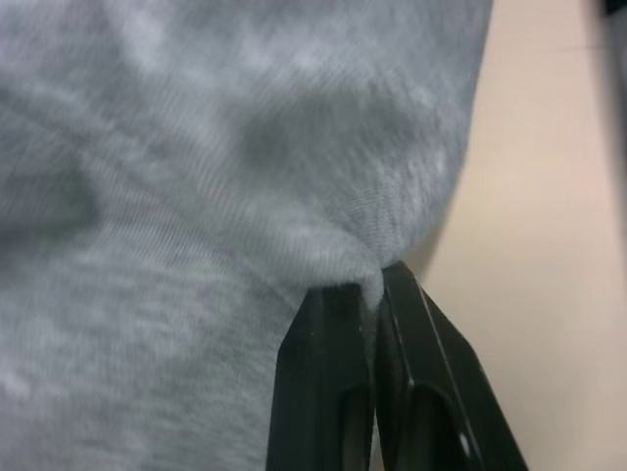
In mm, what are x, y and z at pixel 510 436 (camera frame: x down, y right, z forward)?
(31, 30, 58)

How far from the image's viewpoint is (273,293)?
0.085m

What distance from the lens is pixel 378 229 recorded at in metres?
0.080

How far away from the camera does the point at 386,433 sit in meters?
0.070

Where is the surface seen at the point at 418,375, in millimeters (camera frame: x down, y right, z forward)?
(22, 17, 60)

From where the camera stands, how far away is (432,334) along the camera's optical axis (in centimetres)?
6.7

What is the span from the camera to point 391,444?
0.068 metres

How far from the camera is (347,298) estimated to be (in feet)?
0.234

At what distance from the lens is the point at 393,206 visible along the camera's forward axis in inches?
3.27

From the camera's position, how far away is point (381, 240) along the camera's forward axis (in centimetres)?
8.0

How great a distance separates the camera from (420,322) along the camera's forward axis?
0.069 metres

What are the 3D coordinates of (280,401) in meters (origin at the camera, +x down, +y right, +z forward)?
(0.026, -0.005, 0.061)
